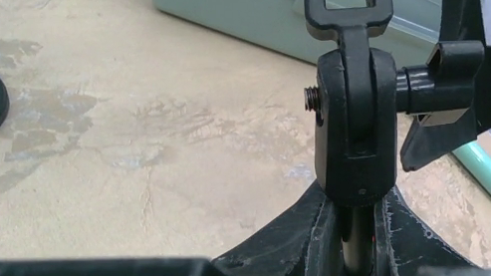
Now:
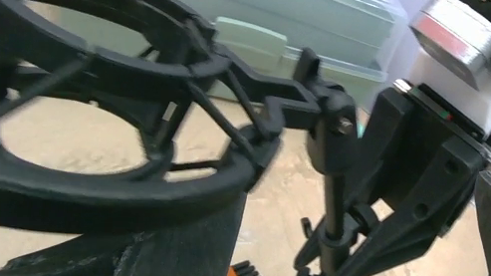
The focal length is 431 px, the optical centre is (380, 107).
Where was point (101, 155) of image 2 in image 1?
[184, 103]
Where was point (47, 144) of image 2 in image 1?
[135, 86]
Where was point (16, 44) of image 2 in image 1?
moved
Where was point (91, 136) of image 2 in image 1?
[175, 82]
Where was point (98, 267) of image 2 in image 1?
on the gripper
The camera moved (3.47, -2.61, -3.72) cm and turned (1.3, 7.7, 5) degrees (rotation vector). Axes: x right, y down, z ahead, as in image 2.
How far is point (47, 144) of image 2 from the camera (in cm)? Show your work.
Same point in image 1: (135, 86)
Lens distortion: too large to triangulate
Depth ≈ 43.2 cm
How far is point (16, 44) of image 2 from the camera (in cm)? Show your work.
Same point in image 1: it moved, so can't triangulate
Depth ≈ 8.2 cm
